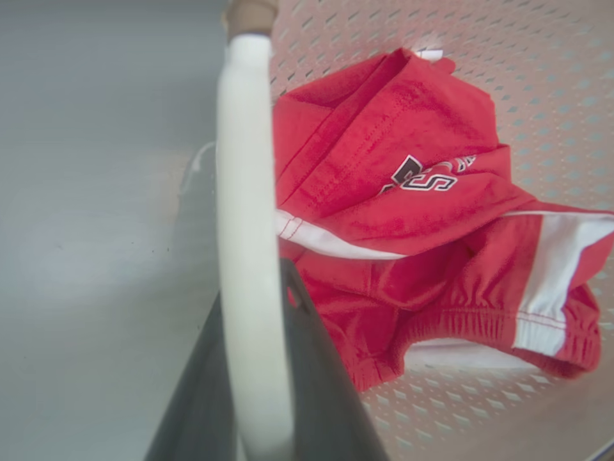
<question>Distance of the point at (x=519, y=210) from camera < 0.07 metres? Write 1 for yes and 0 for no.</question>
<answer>0</answer>
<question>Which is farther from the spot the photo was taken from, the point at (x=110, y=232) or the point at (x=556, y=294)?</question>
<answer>point at (x=110, y=232)</answer>
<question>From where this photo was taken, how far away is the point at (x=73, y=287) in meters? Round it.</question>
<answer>0.18</answer>
